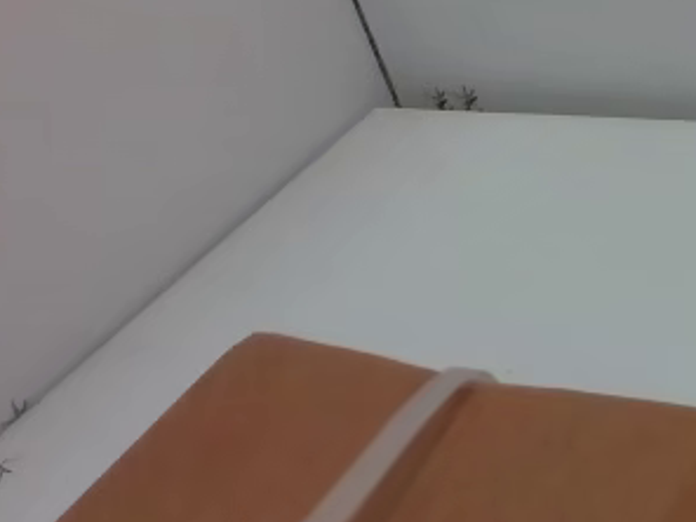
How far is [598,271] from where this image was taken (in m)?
0.706

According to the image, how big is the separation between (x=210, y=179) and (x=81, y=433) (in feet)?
0.662

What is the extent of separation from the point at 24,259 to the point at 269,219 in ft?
0.515

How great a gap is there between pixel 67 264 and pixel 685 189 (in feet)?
1.217

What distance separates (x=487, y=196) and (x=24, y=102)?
0.888 feet

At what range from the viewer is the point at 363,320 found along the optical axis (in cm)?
76.6

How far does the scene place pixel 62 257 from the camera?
0.868 m

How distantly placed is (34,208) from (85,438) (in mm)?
145

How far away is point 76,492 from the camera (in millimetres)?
744

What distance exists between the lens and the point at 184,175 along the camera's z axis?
0.915m

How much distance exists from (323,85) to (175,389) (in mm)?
273

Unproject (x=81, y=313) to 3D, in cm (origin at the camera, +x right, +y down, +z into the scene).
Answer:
(-16.0, 3.2, 88.2)

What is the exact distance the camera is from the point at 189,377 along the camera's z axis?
0.798 metres

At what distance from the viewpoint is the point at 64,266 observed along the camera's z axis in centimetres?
87.0

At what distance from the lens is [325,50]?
0.971m

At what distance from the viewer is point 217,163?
930 mm

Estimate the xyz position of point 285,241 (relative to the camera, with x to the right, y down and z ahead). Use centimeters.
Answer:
(-3.9, -1.2, 89.1)

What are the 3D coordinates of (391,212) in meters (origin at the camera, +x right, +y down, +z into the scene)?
(0.026, -0.029, 0.860)
